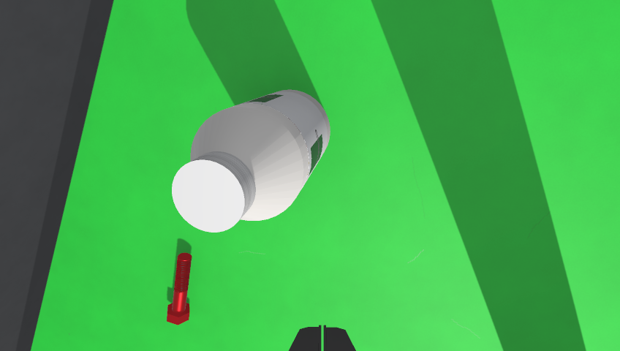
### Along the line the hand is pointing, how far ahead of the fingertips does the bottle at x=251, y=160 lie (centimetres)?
The axial distance from the jaws to the bottle at x=251, y=160 is 6.1 centimetres.

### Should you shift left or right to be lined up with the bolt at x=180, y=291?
In this image, the bolt at x=180, y=291 sits on the gripper's left.

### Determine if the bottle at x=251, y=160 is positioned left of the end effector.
yes

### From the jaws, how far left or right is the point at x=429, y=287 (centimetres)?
Lining my fingers up with the point at x=429, y=287 takes a sideways move of 8.5 centimetres to the right.

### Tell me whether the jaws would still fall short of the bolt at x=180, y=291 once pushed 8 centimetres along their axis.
yes

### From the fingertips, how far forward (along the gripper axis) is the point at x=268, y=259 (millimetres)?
The fingertips would draw level with the point at x=268, y=259 after a forward move of 182 millimetres.

